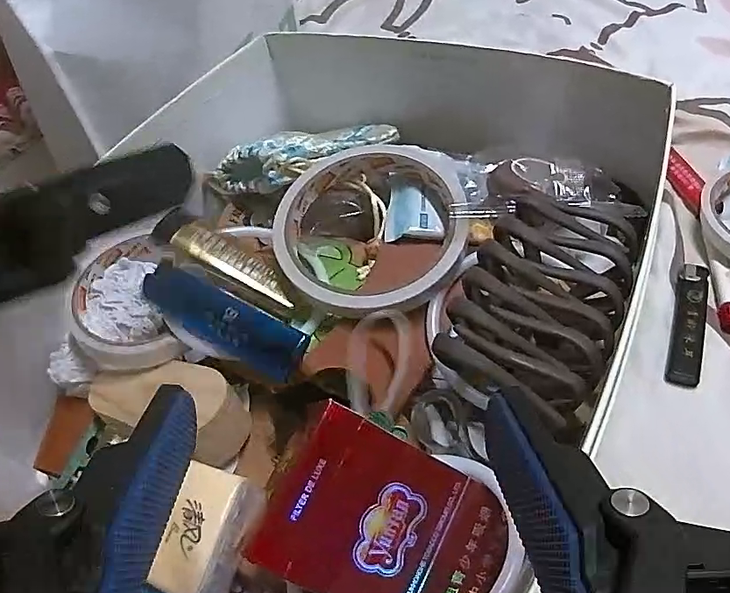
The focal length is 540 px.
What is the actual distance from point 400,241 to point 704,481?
0.615 ft

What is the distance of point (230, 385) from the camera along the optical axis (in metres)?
0.230

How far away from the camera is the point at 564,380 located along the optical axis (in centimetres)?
16.9

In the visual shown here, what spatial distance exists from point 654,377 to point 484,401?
0.348 ft

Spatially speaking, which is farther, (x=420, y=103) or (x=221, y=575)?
(x=420, y=103)

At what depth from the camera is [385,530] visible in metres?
0.154

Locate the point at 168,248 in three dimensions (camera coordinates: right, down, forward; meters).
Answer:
(-0.095, -0.023, 0.250)

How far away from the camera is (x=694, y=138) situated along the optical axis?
34.1 cm

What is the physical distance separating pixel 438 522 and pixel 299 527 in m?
0.046

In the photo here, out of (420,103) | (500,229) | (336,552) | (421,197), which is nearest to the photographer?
(336,552)

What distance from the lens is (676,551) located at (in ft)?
0.216

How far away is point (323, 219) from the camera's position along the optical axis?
0.274 m

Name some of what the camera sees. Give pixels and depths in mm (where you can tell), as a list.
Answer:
- white box (637, 216)
- red packet (383, 523): 154 mm
- blue tube (225, 321): 223 mm

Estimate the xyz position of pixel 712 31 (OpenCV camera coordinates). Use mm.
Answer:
(360, -262, 419)

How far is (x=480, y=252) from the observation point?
0.208 m

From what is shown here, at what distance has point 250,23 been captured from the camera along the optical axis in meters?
0.426

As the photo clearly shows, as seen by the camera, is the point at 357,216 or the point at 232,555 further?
the point at 357,216

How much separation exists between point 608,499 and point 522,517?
0.068ft
